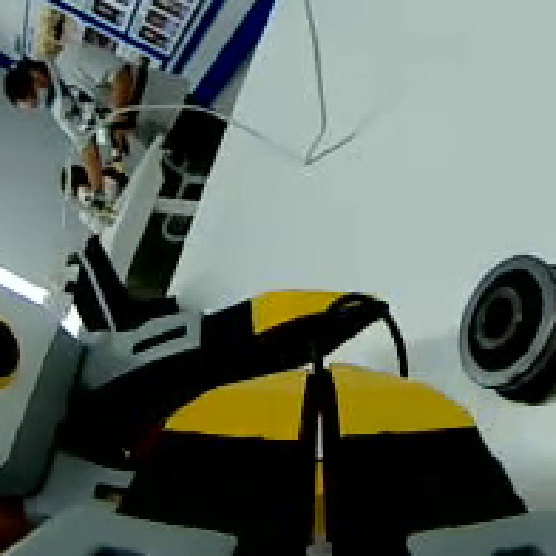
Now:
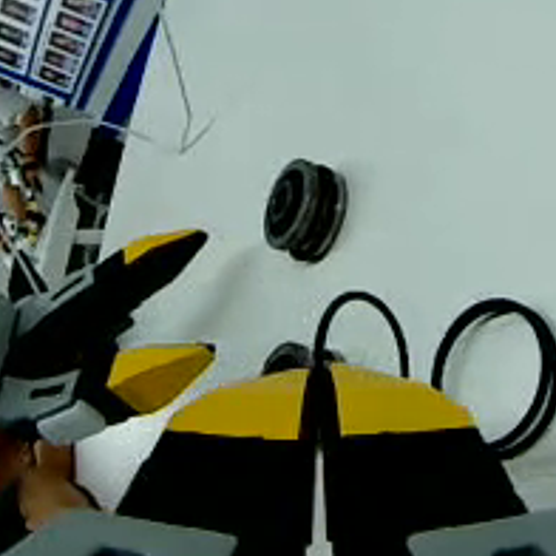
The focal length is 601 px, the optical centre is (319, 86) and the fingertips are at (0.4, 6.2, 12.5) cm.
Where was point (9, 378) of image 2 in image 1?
[65, 456]
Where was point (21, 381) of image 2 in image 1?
[82, 463]
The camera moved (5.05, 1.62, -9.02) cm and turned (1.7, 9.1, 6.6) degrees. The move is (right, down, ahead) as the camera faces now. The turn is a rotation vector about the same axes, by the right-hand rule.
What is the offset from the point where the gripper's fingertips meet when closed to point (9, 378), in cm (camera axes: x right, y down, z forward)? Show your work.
Same point in image 1: (65, 456)
Lens distortion: too large to triangulate
Depth ≈ 25.6 cm
Right of the camera ≈ -16.1 cm
Down from the camera ≈ 15.2 cm
Offset = (right, down, depth) − fingertips = (-16.1, 15.2, 25.6) − (0.4, 6.2, 12.5) = (-16.5, 9.0, 13.1) cm
If I closed now, would that point be between the fingertips? no
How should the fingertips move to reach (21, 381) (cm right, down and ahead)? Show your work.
Same point in image 1: (82, 463)
Lens distortion: too large to triangulate
Depth ≈ 25.4 cm
Right of the camera ≈ -15.3 cm
Down from the camera ≈ 15.1 cm
Offset = (right, down, depth) − fingertips = (-15.3, 15.1, 25.4) − (0.4, 6.2, 12.5) = (-15.7, 8.9, 12.9) cm
If I closed now, would that point be between the fingertips? no
